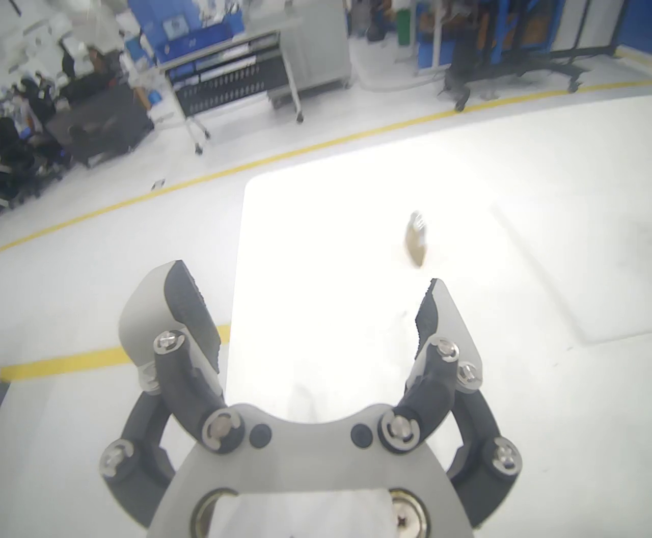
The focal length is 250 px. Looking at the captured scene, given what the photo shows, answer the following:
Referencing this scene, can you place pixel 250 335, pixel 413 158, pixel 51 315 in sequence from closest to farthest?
pixel 250 335 → pixel 413 158 → pixel 51 315

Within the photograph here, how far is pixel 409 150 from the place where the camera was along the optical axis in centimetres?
44.8

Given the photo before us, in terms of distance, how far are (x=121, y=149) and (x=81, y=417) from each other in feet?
10.841

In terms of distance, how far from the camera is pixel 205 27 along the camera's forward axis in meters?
1.804

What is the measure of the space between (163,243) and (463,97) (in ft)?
7.951

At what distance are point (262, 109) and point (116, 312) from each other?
2.668 m

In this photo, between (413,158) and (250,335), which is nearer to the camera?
(250,335)

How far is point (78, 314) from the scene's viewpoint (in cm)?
142.5

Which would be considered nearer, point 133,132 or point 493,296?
point 493,296

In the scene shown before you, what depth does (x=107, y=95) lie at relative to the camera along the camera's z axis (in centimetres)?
256.3

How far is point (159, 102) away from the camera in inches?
184.44

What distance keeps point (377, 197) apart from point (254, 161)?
1.948 metres

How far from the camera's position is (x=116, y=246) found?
1.768 metres

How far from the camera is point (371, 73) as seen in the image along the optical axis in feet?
9.188

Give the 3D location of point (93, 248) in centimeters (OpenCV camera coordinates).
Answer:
(-175.8, -16.5, 183.9)

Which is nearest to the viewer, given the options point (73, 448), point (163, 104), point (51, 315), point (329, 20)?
point (73, 448)

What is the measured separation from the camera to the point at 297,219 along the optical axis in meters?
0.398

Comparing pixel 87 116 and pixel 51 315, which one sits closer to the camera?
pixel 51 315

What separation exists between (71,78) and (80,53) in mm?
300

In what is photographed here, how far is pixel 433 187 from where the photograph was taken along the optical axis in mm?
378

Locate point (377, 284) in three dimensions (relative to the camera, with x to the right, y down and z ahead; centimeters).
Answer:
(7.5, 1.8, 29.7)

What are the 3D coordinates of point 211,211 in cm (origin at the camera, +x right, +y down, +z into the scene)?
(-76.1, -41.6, 174.7)

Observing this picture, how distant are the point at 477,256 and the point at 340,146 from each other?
1.863m
